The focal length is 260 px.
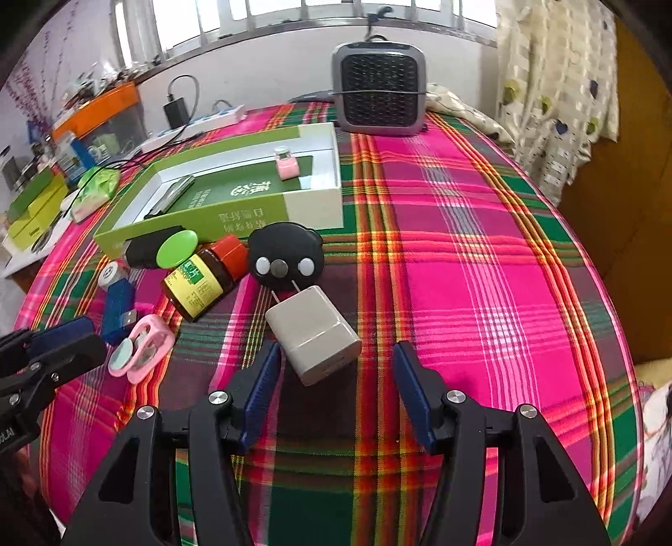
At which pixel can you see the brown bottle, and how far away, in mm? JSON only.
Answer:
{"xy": [204, 277], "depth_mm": 132}

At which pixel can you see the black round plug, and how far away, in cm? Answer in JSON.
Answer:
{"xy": [286, 258], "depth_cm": 14.5}

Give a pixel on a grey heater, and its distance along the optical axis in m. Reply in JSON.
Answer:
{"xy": [378, 95], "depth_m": 0.249}

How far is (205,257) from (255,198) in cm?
5.2

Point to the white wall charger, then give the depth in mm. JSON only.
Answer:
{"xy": [314, 334], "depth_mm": 114}

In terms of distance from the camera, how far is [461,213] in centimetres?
19.0

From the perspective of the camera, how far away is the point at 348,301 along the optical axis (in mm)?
147

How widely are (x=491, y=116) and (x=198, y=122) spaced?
0.80 meters

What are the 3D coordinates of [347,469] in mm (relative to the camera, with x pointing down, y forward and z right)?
(83, 92, 6)

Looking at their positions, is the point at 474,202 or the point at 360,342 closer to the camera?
the point at 360,342

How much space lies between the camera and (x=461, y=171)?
0.773 feet

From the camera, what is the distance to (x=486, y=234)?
0.570ft

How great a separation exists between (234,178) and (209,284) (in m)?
0.17

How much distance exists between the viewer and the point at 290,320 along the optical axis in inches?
4.72

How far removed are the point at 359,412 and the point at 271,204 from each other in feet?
0.45

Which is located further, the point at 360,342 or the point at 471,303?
the point at 471,303

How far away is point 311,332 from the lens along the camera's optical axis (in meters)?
0.12

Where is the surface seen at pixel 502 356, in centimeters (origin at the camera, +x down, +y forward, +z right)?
(4.1, 11.6, 9.3)

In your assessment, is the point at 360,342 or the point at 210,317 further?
the point at 210,317

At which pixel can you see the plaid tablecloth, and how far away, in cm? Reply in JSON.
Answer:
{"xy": [483, 273], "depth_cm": 15.1}

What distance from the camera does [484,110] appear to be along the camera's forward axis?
54.9 centimetres

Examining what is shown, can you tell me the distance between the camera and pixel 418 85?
23.0 centimetres
